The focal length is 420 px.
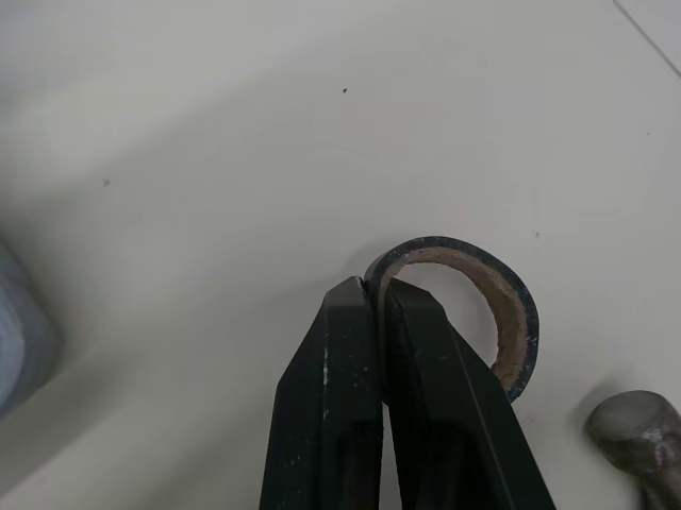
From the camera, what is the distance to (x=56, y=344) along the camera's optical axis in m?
0.096

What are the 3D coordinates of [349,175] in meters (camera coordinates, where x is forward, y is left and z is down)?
(0.120, -0.003, -0.023)

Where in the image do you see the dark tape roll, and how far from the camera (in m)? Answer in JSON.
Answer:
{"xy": [500, 308], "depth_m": 0.100}

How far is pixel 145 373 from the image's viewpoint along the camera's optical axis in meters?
0.098

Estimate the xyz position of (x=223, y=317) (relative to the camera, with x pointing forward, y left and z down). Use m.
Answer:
(0.105, 0.029, 0.015)

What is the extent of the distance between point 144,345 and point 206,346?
0.014 metres

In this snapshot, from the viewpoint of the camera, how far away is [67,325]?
0.316 ft

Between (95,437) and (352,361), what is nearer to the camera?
(352,361)

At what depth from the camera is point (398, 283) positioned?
9.3 cm

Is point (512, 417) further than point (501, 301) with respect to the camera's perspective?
No

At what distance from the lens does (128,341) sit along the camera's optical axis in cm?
9.9

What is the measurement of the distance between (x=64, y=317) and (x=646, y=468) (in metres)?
0.150

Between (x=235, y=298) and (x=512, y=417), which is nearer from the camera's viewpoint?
(x=512, y=417)

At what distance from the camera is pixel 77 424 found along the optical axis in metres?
0.093

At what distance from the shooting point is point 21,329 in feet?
0.289

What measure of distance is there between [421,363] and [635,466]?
8.8 centimetres

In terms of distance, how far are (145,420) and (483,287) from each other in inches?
3.39

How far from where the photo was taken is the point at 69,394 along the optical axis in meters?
0.094
